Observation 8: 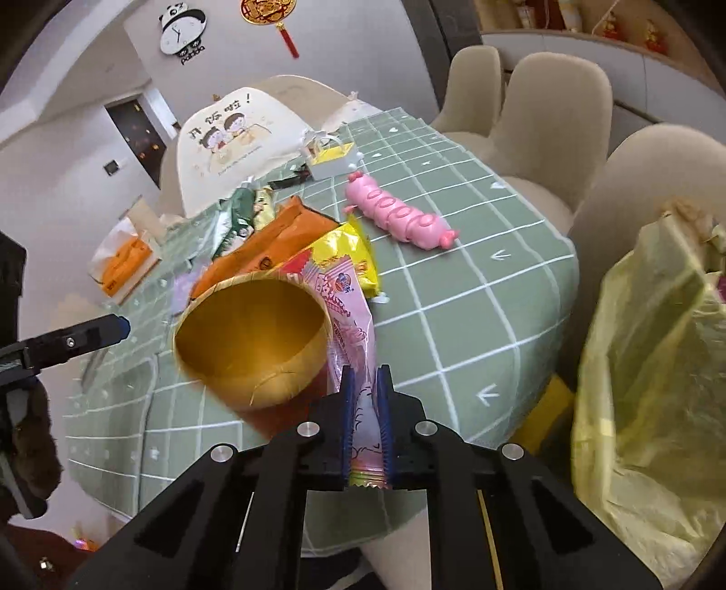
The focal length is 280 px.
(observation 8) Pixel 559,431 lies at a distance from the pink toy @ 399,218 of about 27.1 centimetres.
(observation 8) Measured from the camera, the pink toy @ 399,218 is 22.7 centimetres away.
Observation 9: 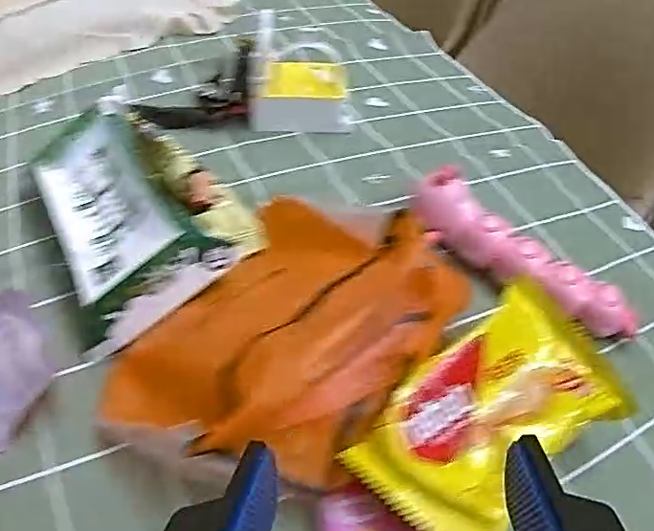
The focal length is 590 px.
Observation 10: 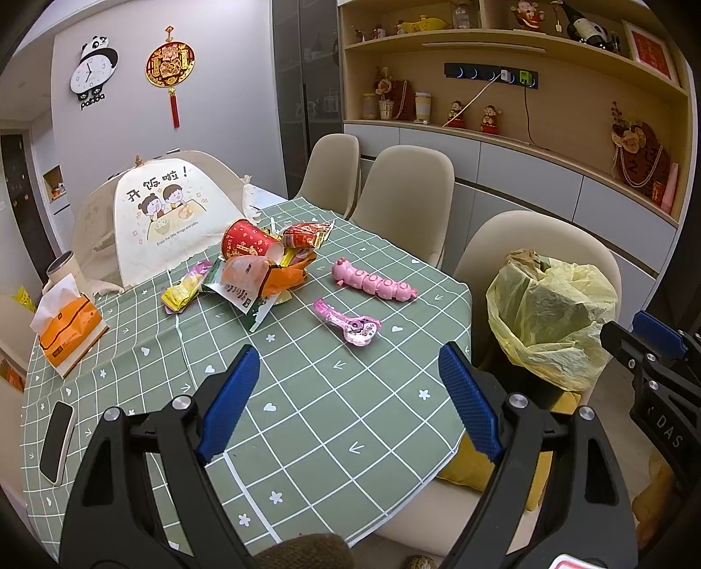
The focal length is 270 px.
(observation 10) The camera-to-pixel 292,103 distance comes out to 163.8 centimetres.
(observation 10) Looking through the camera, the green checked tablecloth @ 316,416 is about 26.7 centimetres away.
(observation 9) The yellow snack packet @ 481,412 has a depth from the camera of 22.3 centimetres.
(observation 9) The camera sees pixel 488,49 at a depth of 99.1 centimetres.
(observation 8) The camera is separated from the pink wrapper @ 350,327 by 12.5 centimetres.
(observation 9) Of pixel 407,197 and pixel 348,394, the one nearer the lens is pixel 348,394.
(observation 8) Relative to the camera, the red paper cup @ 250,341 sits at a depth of 12.8 centimetres.
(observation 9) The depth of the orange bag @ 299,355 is 20.1 centimetres.
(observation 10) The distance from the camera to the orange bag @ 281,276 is 34.3 centimetres.
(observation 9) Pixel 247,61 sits 40.6 centimetres from the camera.
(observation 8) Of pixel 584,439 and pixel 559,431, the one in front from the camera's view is pixel 584,439.
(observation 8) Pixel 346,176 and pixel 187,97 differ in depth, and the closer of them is pixel 346,176.
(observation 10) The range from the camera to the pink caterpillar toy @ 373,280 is 41.7 centimetres.
